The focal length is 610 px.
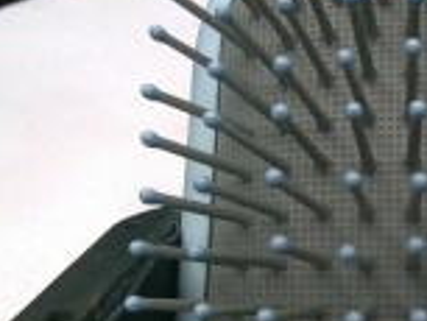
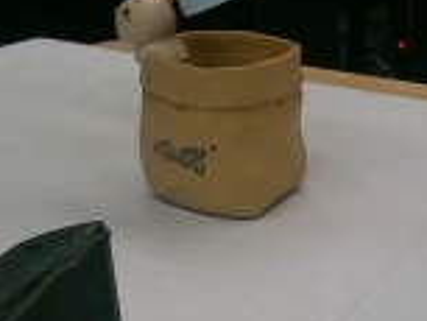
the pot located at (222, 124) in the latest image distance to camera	11.3 inches.
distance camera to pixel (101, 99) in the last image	20.0 inches.
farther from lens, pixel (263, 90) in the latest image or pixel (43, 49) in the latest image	Pixel (43, 49) in the latest image.
